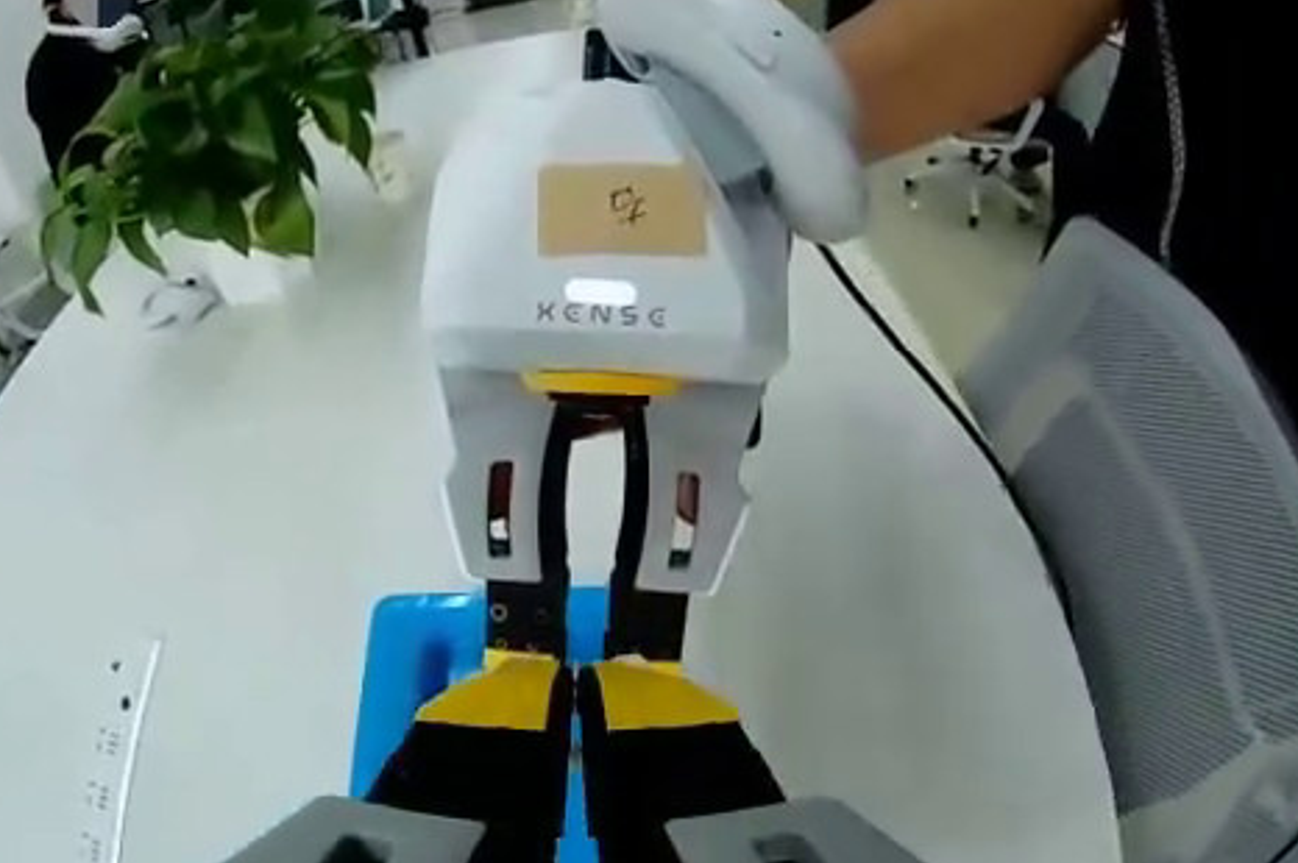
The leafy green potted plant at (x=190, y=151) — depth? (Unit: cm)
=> 39.0 cm.
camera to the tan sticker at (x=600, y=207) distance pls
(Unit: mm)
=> 85 mm.
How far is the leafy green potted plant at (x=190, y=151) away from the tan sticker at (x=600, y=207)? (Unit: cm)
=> 48.3 cm.
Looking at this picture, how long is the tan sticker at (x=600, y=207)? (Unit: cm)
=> 2.5 cm.
